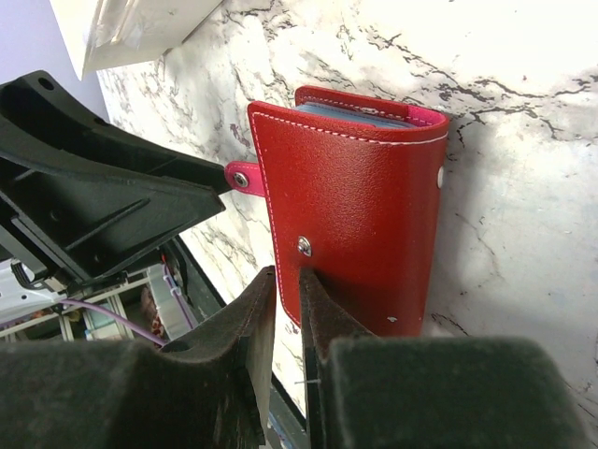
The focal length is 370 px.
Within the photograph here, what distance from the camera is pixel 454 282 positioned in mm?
121

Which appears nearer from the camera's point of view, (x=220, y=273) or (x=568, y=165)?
(x=568, y=165)

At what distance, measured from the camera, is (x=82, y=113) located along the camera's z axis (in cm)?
20.1

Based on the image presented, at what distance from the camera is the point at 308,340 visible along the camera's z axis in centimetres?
7.7

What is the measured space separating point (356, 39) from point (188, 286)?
1.549ft

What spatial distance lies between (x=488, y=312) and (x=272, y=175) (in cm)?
8.7

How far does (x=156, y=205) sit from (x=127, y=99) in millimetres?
357

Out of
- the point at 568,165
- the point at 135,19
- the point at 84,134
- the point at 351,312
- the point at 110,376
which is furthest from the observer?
the point at 84,134

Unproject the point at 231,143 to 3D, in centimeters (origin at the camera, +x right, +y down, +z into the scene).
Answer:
(-4.5, -5.4, 23.5)

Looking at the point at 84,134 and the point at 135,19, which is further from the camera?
the point at 84,134

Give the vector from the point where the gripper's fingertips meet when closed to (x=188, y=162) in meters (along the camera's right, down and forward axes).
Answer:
(-0.058, -0.056, 0.055)

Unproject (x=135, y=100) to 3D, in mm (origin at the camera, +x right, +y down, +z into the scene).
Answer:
(-199, -151, 433)

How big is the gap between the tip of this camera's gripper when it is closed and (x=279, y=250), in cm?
1.6

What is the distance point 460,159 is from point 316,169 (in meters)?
0.04

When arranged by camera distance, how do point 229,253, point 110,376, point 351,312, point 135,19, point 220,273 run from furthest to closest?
point 220,273 → point 229,253 → point 135,19 → point 351,312 → point 110,376

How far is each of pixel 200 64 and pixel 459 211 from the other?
0.20 metres

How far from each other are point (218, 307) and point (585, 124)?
385 mm

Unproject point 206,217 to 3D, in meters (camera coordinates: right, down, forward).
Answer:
(-0.050, -0.005, 0.192)

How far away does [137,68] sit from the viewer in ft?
1.22

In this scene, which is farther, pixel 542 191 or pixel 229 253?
pixel 229 253

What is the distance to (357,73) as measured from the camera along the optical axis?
0.415 ft

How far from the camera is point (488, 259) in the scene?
0.11 metres

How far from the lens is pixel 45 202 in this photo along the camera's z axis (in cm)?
17.3

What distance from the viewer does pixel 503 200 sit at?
3.85 inches

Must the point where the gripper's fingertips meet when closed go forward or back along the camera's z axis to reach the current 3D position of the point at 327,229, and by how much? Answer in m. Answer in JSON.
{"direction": "back", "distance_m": 0.023}

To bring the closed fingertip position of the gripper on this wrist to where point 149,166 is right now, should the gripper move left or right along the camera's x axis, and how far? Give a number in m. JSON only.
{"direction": "left", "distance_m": 0.079}

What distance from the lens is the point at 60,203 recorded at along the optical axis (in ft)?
0.57
